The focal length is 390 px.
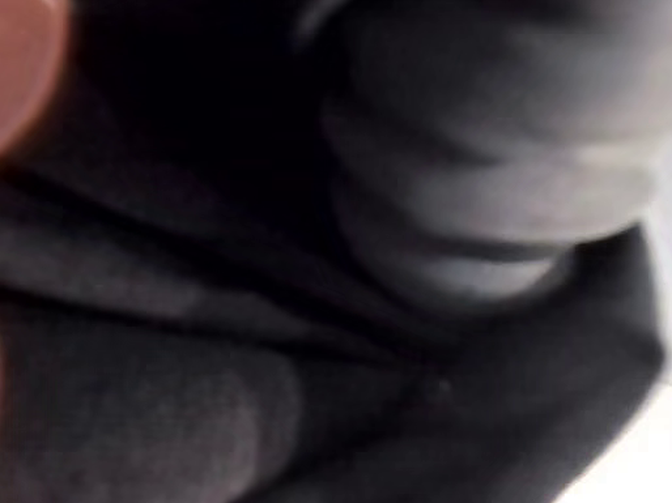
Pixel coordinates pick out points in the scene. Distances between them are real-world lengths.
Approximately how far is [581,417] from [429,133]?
7.5cm

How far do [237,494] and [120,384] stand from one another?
0.033 metres

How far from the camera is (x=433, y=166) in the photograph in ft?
0.214

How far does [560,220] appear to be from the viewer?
0.072m

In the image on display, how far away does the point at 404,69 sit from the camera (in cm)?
5.7

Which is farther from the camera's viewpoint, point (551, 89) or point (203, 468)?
point (203, 468)

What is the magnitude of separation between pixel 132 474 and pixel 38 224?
51mm

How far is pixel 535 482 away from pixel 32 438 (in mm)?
98

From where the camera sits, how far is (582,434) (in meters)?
0.088

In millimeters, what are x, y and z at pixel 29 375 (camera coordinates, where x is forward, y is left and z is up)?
(68, 55, -22)

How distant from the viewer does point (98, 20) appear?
0.085m

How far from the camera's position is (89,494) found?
6.4 centimetres

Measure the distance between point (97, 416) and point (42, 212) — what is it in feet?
0.135

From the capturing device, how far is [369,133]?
6.6 cm

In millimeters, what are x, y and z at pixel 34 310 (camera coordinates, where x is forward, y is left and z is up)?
(74, 58, -11)

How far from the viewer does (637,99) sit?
56mm

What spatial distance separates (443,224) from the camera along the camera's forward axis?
7.2cm

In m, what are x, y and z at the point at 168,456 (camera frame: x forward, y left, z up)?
(0.073, 0.032, -0.040)

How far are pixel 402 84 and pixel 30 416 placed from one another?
8.2 cm

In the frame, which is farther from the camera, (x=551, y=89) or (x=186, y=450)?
(x=186, y=450)

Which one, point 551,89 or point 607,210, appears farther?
point 607,210
